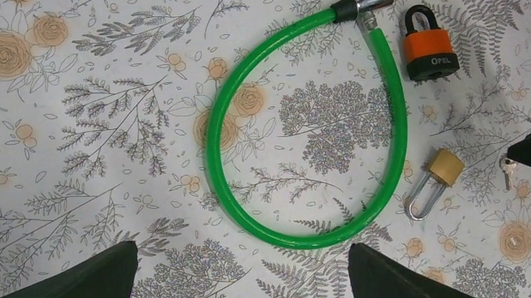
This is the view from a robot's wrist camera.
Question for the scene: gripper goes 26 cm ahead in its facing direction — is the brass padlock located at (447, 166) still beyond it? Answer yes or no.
No

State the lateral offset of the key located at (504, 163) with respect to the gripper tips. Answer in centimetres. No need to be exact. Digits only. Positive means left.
-27

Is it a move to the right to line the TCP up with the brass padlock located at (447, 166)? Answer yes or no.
Yes

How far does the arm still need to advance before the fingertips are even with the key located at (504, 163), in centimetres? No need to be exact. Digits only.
19

